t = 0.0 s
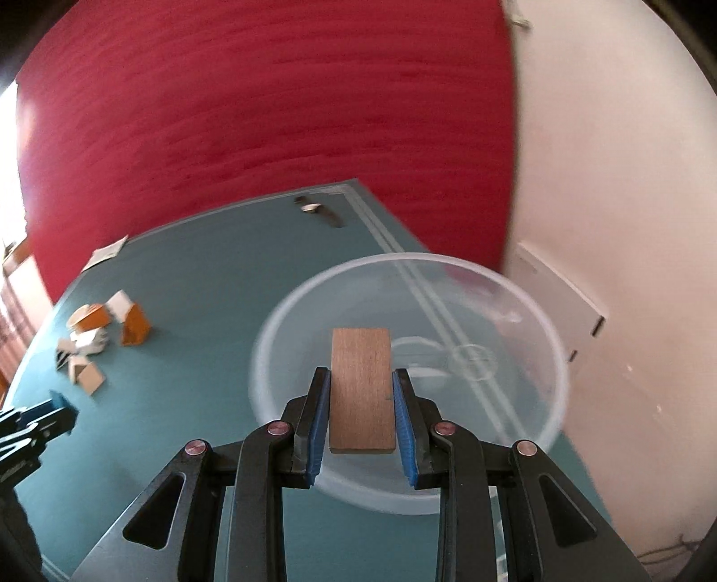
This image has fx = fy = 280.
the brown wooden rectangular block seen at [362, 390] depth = 113 mm.
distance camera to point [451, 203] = 714 mm.
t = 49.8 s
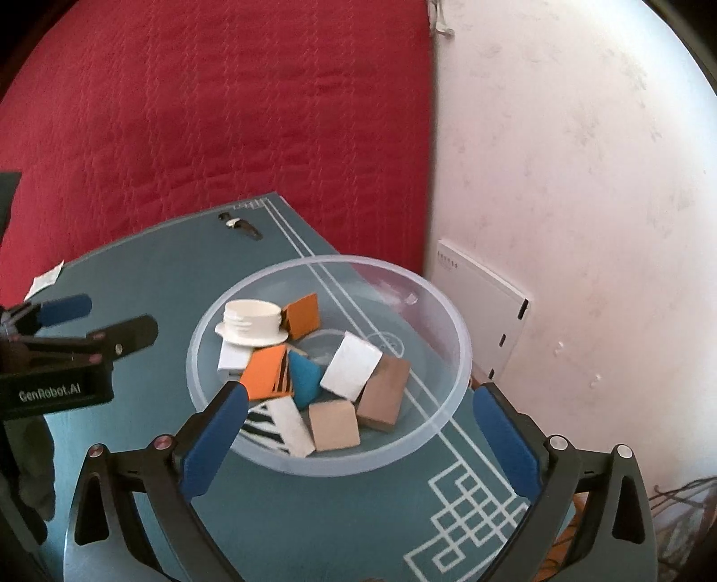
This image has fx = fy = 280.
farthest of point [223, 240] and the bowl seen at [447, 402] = Point [223, 240].
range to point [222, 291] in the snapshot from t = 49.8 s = 316 mm.
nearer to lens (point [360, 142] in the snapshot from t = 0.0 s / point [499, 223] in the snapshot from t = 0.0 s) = Point [360, 142] in the snapshot from t = 0.0 s.
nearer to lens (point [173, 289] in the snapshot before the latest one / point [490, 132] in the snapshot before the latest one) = Point [173, 289] in the snapshot before the latest one.
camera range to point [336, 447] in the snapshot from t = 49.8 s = 176 mm.
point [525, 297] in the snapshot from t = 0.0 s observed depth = 206 mm.
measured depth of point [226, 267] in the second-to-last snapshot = 345 mm.
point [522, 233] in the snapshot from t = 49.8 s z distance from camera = 598 mm.
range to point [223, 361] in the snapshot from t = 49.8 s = 204 mm.
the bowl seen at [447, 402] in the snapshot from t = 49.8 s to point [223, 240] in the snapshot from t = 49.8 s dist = 428 mm.
